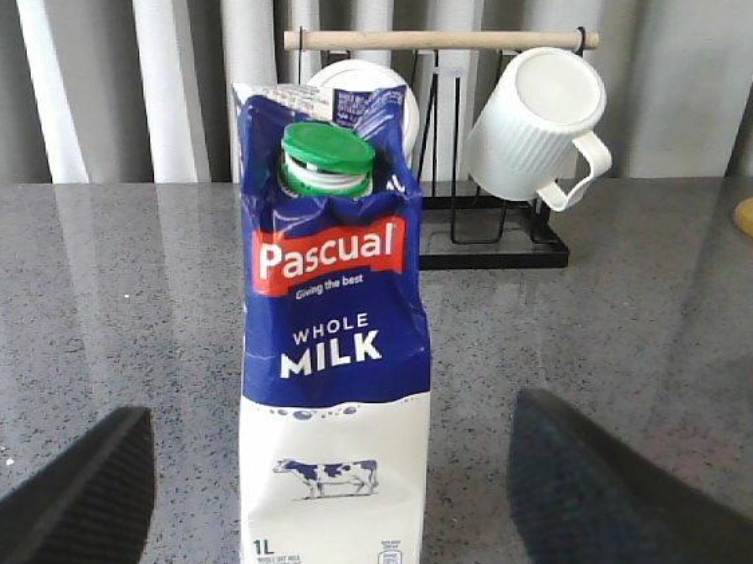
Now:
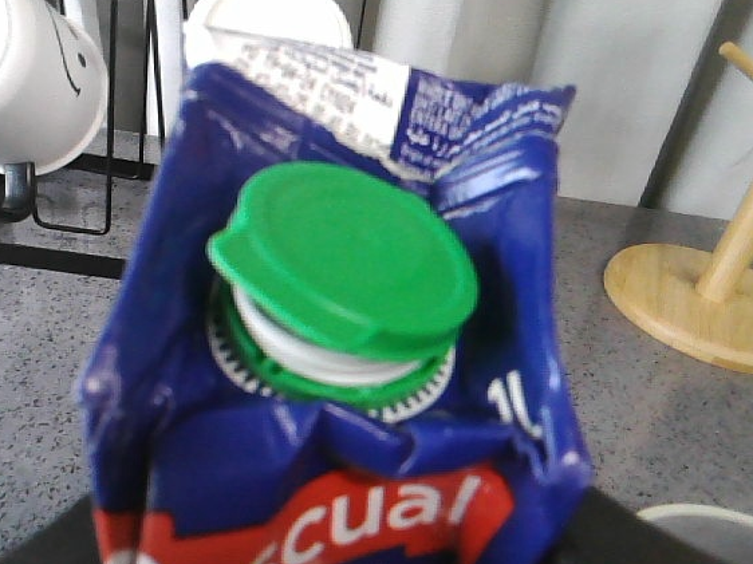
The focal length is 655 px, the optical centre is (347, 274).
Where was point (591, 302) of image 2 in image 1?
[733, 240]
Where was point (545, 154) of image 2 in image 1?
moved
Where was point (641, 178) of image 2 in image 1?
[726, 154]
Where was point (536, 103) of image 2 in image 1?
moved
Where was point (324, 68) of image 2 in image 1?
moved
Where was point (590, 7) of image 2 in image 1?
[675, 38]
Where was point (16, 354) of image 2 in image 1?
hidden
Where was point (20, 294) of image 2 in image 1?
hidden
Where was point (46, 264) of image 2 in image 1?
hidden
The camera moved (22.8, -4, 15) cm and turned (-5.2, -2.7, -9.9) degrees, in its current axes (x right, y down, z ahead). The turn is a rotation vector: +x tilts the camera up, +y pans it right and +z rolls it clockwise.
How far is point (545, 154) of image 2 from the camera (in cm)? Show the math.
In image 1: it moved, so can't triangulate
Depth ~ 7.7 cm
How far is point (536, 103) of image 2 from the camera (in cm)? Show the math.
In image 1: it moved, so can't triangulate
Depth ~ 8.1 cm
